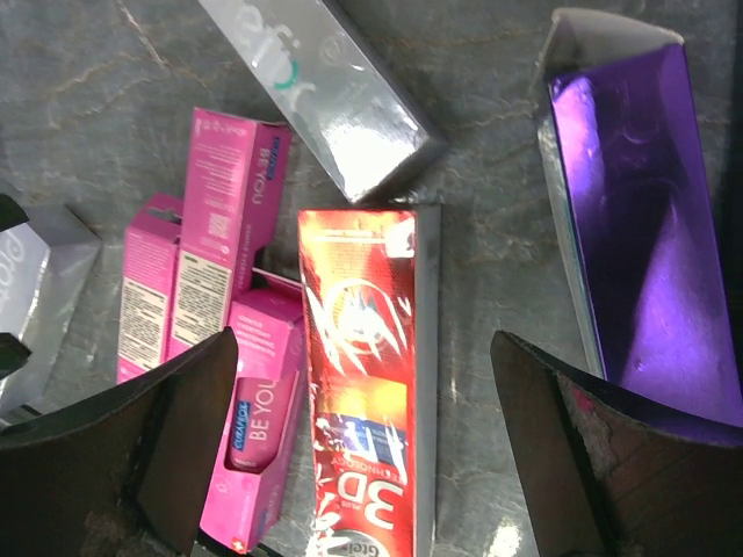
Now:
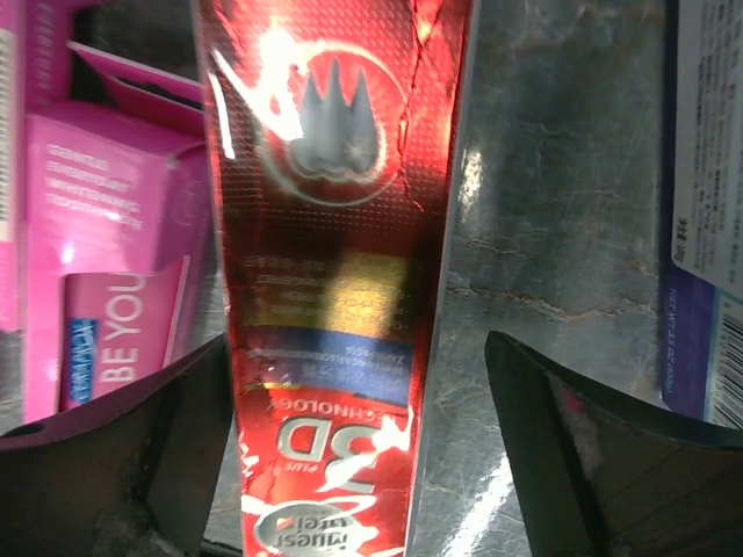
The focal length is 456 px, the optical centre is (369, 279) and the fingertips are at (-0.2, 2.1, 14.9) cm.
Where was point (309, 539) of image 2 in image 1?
out of view
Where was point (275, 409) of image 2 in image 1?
[336, 464]
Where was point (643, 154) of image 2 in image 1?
[565, 321]
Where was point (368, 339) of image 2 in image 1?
[382, 426]
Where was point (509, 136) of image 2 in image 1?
[478, 309]
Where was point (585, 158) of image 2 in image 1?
[527, 322]
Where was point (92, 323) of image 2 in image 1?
[248, 404]
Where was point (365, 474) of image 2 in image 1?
[387, 514]
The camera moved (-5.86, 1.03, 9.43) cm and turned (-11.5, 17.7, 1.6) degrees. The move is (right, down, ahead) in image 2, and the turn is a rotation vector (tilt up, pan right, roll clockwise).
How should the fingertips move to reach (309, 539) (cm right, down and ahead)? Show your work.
In image 1: out of view, so can't triangulate
Estimated depth ≈ 15.1 cm
Right of the camera = (x - centre x) × depth / focal length = (309 - 369) × 15.1 / 456 = -2.0 cm
Down from the camera = (y - centre y) × depth / focal length = (539 - 279) × 15.1 / 456 = 8.6 cm
From the fingertips = (right, down, depth) - fingertips = (-2.0, 8.6, 15.1) - (-0.2, 2.1, 14.9) = (-1.8, 6.5, 0.2) cm
If I closed now, would that point be between the fingertips? no
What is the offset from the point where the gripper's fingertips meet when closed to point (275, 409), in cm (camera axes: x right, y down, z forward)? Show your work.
In image 1: (336, 464)
Lens distortion: small
Corrected for the turn = (336, 464) rotated by (11.5, -17.7, -1.6) degrees = (197, 375)
Shift in x = 197 - 275 = -78 px
Pixels from centre = 197 - 369 = -172 px
Depth = (focal length × move right - pixels from centre × move ahead) / shift = (456 × (-5.86) - (-172) × 9.43) / (-78) = (-2672.16 - (-1621.96)) / (-78) = -1050.2 / (-78) = 13.5 cm
Right of the camera = (x - centre x) × depth / focal length = (275 - 369) × 13.5 / 456 = -2.8 cm
Down from the camera = (y - centre y) × depth / focal length = (409 - 279) × 13.5 / 456 = 3.8 cm
From the fingertips = (right, down, depth) - fingertips = (-2.8, 3.8, 13.5) - (-0.2, 2.1, 14.9) = (-2.6, 1.7, -1.4) cm
If I closed now, would that point be between the fingertips? maybe
